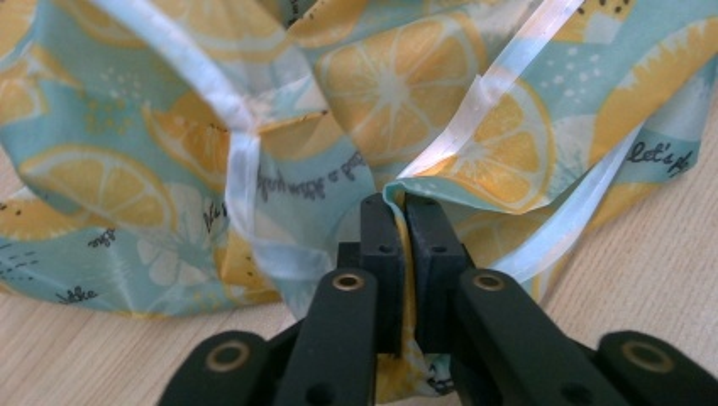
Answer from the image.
Camera-wise, the spot at pixel (46, 317) or the spot at pixel (612, 65), which is closer?
The spot at pixel (612, 65).

Say how far the spot at pixel (46, 317) is from the spot at pixel (612, 65).
Around 229 mm.

Need depth of the spot at pixel (219, 268) from the camera.
Around 115 mm.

Find the distance between the spot at pixel (160, 330) and the camera.
Around 130 mm.

How far does the camera sit from the spot at pixel (571, 279)?
Around 117 mm.

